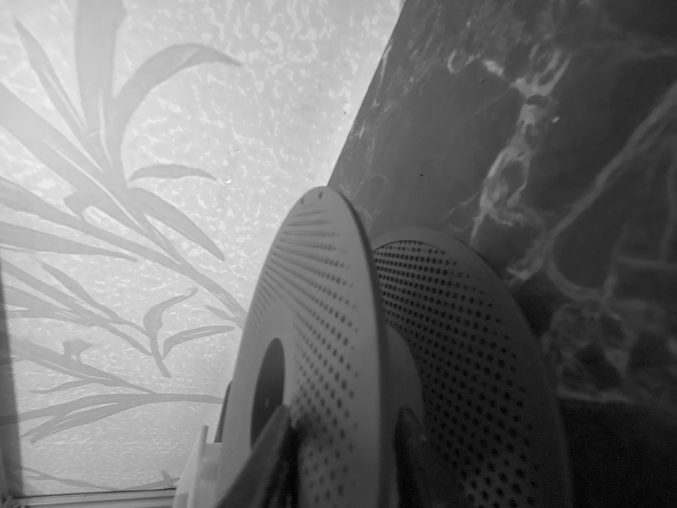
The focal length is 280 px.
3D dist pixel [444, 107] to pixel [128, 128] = 33 cm
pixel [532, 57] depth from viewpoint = 13 cm
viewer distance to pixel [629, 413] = 7 cm
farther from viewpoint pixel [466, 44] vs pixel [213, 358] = pixel [213, 358]
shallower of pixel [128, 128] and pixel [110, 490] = pixel [128, 128]
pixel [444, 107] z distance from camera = 17 cm
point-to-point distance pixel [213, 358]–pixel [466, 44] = 56 cm
